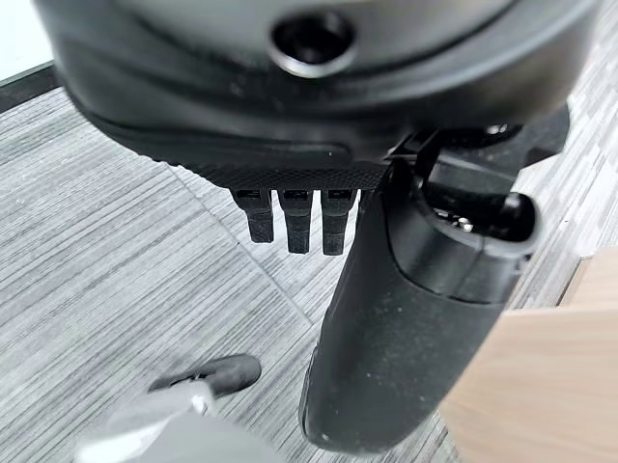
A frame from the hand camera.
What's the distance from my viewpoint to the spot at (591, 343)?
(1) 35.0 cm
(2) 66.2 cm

1

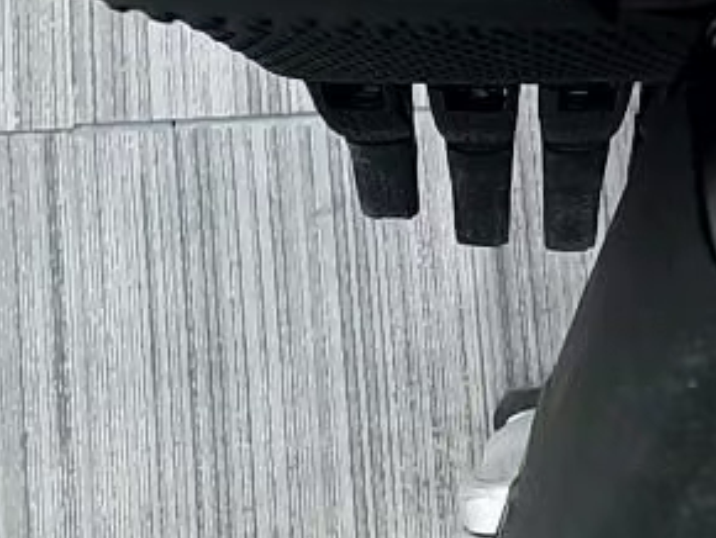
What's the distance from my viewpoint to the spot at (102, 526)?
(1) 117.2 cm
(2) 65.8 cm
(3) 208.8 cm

2

